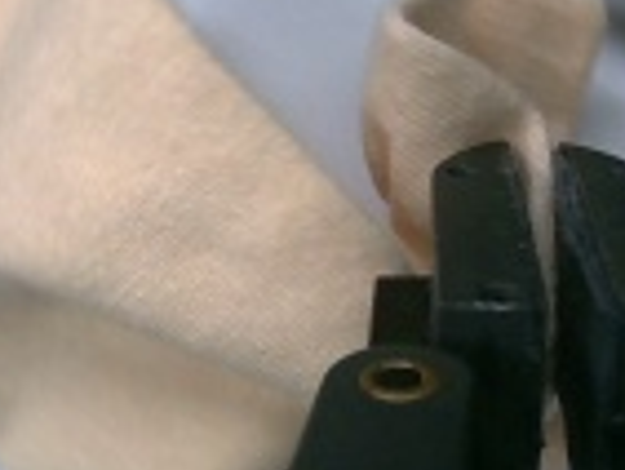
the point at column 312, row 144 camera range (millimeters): 144
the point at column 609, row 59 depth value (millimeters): 140
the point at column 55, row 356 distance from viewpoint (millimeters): 132
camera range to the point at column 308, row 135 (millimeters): 146
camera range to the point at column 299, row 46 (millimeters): 158
